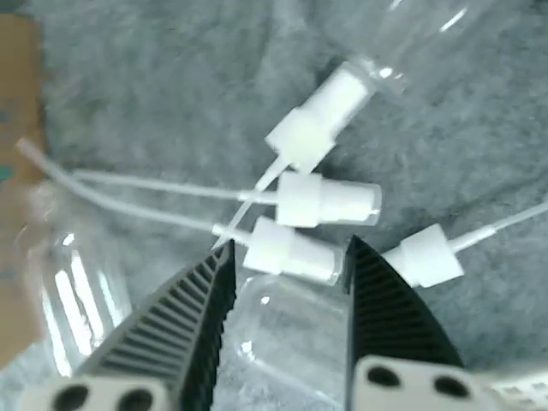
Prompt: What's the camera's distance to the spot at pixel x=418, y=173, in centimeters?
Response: 16.2 centimeters

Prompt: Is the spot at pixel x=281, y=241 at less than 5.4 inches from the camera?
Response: no

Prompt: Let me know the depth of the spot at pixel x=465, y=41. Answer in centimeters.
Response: 14.5 centimeters

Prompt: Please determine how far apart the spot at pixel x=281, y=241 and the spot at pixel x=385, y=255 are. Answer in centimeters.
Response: 4.7 centimeters

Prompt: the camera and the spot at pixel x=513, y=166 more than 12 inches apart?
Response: no

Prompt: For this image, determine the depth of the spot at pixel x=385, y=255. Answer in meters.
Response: 0.172 meters

